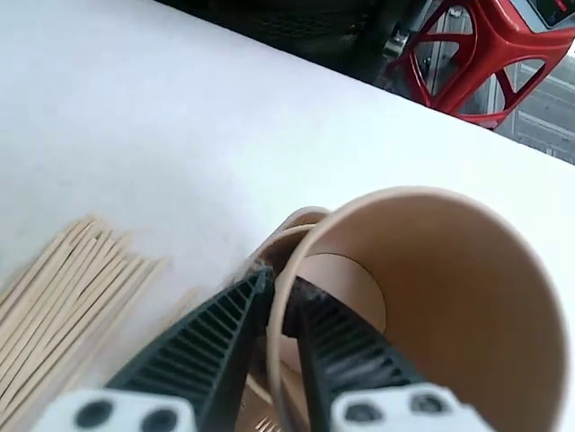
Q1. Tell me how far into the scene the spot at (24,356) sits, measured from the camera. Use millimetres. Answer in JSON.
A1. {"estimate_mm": 278}

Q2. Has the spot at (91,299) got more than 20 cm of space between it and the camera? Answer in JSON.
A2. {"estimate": true}

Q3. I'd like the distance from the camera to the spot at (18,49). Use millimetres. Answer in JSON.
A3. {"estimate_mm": 356}

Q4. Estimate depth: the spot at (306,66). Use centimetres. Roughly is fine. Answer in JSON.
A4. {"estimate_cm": 40}

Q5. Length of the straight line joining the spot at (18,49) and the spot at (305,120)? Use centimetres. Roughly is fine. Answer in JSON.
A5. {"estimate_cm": 26}

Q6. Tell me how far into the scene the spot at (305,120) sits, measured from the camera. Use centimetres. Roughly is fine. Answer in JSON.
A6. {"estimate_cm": 38}

